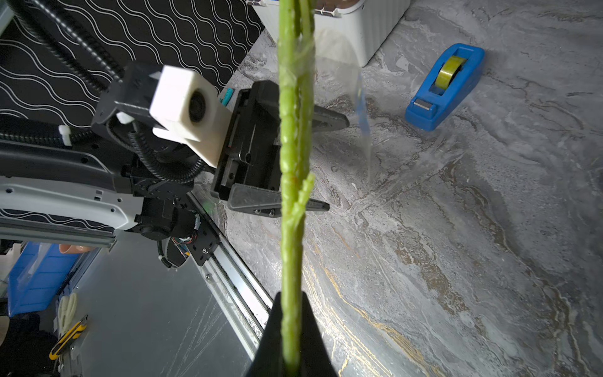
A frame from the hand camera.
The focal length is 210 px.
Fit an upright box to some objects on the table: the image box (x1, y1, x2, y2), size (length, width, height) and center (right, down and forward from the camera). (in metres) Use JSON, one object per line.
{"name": "blue tape dispenser", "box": [405, 43, 485, 131], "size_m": [0.124, 0.059, 0.058], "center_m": [0.226, -0.146, 0.343]}

